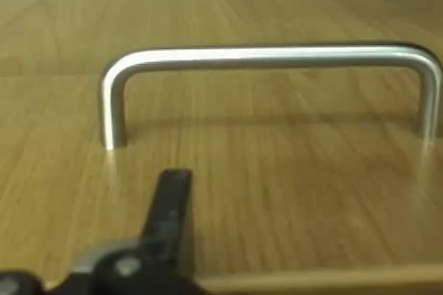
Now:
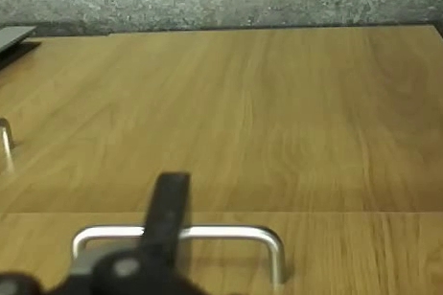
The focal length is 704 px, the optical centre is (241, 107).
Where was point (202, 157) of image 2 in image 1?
[194, 43]
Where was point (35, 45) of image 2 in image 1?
out of view
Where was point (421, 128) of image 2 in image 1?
out of view
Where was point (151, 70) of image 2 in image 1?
out of view
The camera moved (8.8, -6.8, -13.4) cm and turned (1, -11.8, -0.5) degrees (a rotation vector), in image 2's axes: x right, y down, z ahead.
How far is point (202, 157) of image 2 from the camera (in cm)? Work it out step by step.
In image 1: (194, 43)
Lens distortion: small
Corrected for the turn = (194, 43) rotated by (-1, 11.8, 0.5) degrees = (340, 55)
Shift in x = 340 − 202 = 138 px
Pixels from centre = 340 − 241 = 99 px
Depth = (focal length × move right − pixels from centre × move ahead) / shift = (704 × 8.8 − 99 × (-13.4)) / 138 = (6195.2 − (-1326.6)) / 138 = 7521.8 / 138 = 54.5 cm
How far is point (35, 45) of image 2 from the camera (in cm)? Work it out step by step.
In image 1: out of view, so can't triangulate
Depth by eye ≈ 92.7 cm
